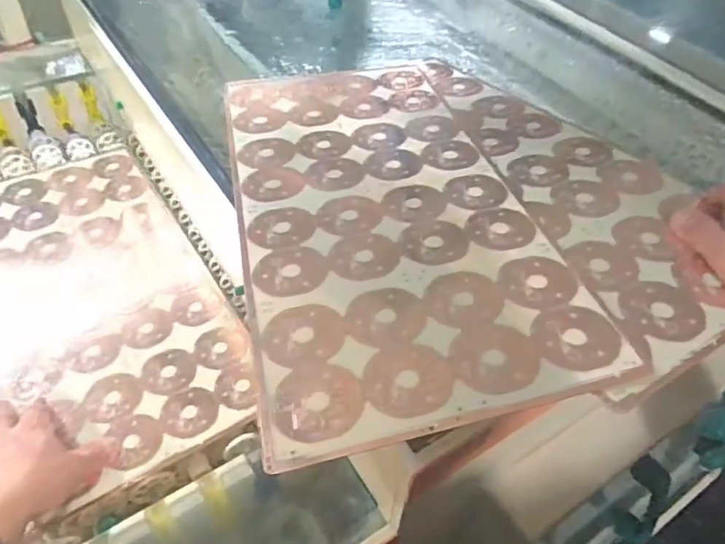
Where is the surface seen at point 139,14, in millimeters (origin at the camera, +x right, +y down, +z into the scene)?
(-339, -393, 879)

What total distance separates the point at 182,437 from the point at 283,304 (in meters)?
0.237

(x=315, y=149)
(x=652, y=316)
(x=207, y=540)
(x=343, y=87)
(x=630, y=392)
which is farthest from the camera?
(x=343, y=87)

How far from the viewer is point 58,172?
2.702 feet

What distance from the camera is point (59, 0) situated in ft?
3.043

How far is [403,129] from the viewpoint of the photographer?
600 millimetres

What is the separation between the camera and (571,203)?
1.605 feet

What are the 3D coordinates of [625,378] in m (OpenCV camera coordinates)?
(0.167, 0.067, 0.352)

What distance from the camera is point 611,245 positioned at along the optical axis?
44.7cm

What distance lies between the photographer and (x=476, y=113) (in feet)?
2.022

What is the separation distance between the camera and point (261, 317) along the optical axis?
0.414 meters

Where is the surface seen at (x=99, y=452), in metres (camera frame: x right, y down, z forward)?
(-0.242, 0.167, 0.534)

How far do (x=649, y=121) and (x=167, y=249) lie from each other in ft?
2.132

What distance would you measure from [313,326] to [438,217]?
0.510ft

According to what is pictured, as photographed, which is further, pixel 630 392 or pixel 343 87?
pixel 343 87

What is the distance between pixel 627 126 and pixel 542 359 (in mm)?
531

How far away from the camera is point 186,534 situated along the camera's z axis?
474 millimetres

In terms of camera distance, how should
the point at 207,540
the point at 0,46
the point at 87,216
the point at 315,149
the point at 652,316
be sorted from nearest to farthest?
1. the point at 652,316
2. the point at 207,540
3. the point at 315,149
4. the point at 87,216
5. the point at 0,46

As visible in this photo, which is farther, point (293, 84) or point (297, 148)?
point (293, 84)

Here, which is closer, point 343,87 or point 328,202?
point 328,202

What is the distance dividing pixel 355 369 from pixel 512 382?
0.333 feet

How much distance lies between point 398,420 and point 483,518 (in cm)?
27.9

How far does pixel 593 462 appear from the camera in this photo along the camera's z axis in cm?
55.7
